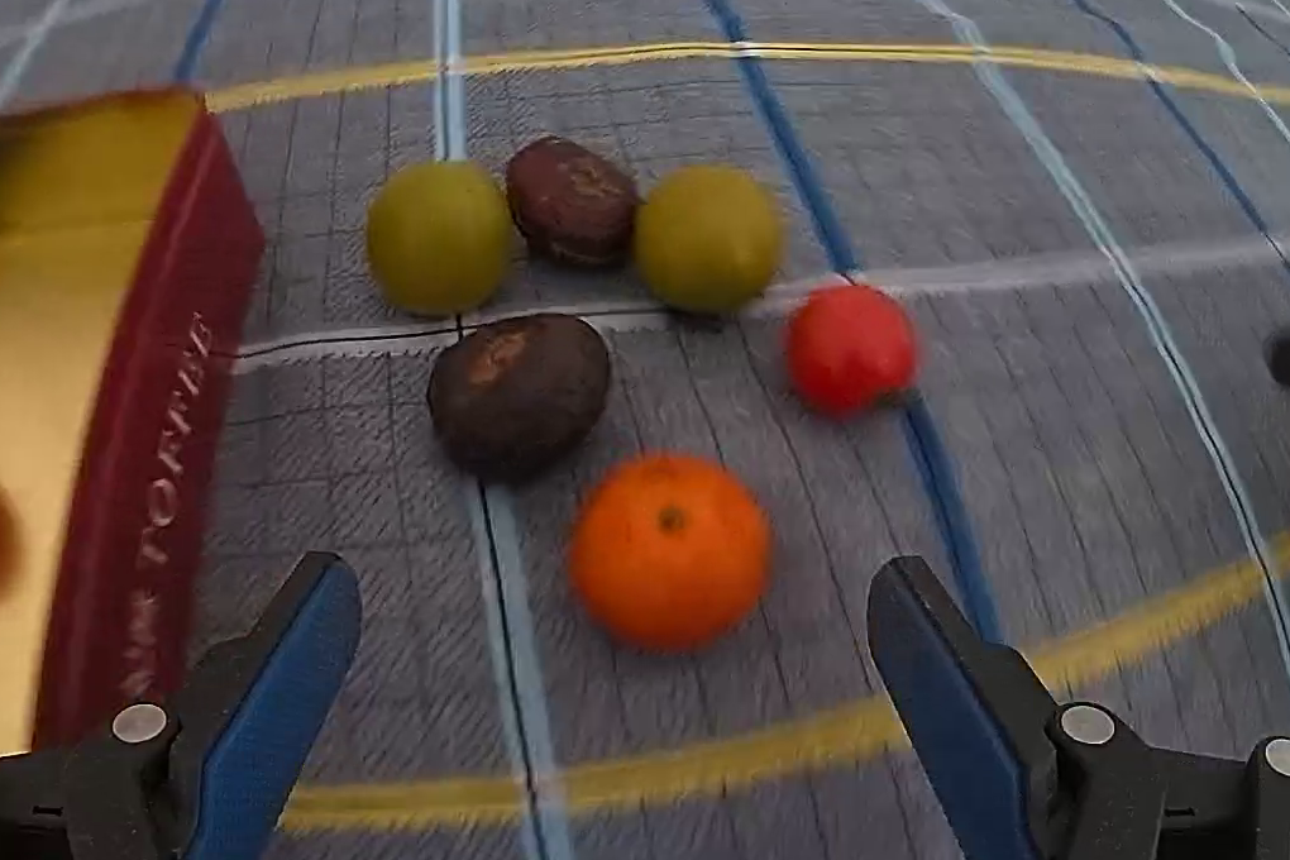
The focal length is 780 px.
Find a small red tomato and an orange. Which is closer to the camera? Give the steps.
Small red tomato: pixel (850, 349), depth: about 16.4 cm
Orange: pixel (668, 555), depth: about 13.5 cm
Comparison: 13.5 < 16.4
Closer: orange
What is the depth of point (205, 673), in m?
0.076
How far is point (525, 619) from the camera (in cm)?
15.2
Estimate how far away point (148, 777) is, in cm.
6.0
